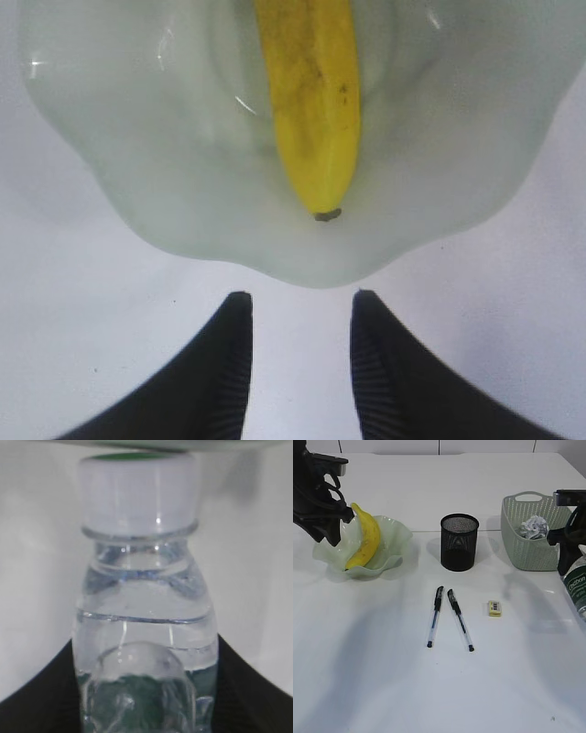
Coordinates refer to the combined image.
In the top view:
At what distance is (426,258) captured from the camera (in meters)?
0.233

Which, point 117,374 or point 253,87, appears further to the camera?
point 117,374

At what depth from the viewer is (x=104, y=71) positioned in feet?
0.729

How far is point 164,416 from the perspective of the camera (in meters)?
0.066

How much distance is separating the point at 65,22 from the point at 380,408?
0.727 ft

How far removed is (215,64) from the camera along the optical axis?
0.723 ft

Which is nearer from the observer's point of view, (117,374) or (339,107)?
(339,107)

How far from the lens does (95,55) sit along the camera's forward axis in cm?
22.1

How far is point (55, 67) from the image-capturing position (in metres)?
0.223

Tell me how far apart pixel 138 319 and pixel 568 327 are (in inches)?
8.86

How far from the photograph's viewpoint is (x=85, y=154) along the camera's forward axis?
22.9 cm

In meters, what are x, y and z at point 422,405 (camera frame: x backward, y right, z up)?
(-0.070, 0.020, -0.031)

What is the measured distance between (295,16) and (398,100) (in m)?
0.069

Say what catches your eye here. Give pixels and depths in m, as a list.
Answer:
- plate (109, 185): 0.231 m

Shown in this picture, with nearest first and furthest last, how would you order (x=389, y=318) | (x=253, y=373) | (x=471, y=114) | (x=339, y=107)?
(x=389, y=318)
(x=339, y=107)
(x=471, y=114)
(x=253, y=373)

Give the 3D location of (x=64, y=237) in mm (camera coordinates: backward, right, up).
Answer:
(-236, -119, -17)

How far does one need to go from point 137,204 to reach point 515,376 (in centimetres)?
21.8

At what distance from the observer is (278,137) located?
19.8 centimetres
